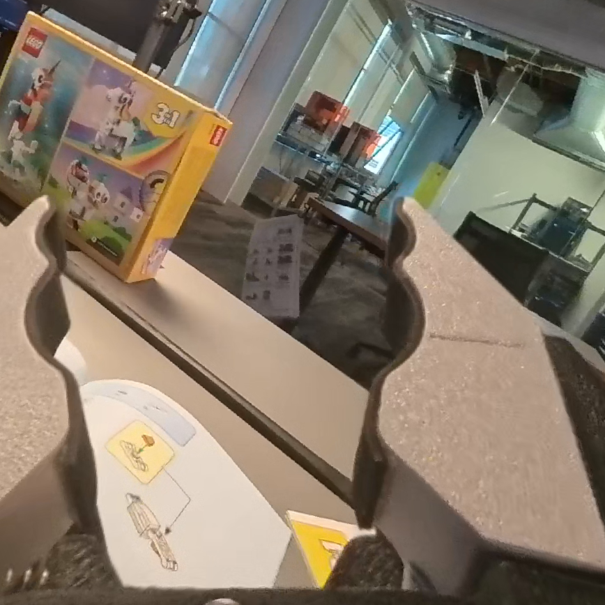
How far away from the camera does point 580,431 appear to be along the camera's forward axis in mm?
81

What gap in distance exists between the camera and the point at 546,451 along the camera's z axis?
0.256 feet

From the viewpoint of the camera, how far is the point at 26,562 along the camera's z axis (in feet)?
0.224

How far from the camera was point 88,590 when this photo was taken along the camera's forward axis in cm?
5.7

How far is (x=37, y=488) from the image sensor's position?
0.218 feet

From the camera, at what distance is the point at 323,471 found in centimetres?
32.6

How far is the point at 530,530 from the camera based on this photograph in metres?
0.069
